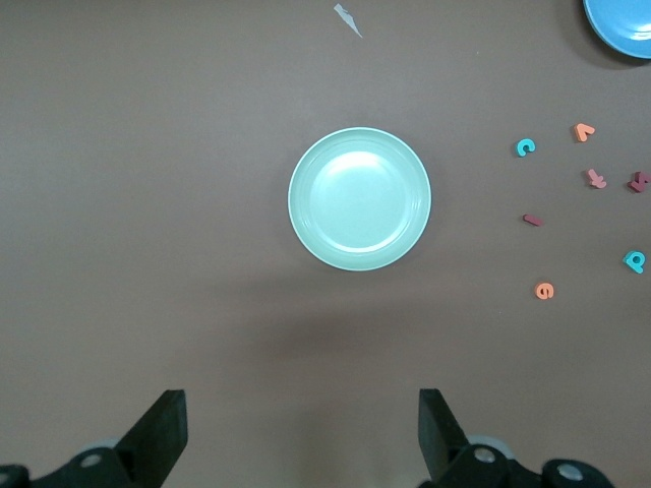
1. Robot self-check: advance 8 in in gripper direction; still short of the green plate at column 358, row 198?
Yes.
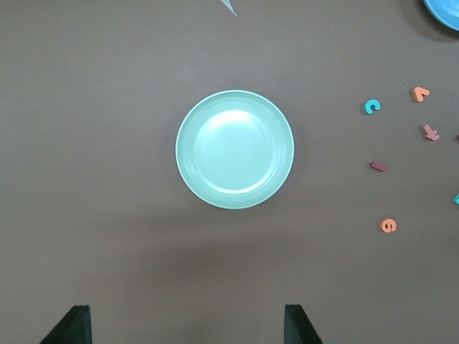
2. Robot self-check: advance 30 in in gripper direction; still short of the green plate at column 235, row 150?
No.
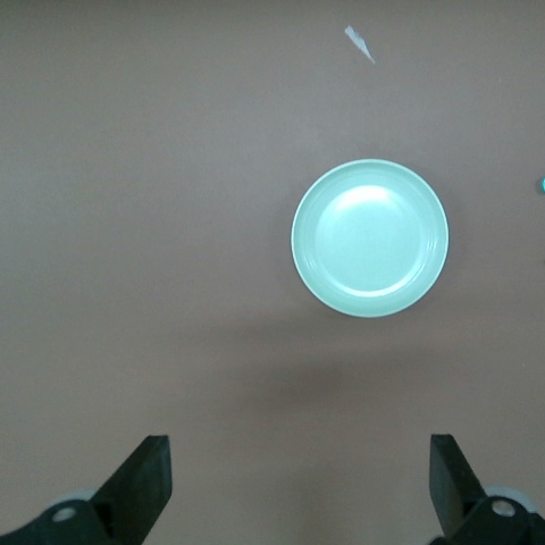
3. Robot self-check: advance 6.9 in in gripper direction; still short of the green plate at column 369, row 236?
Yes.
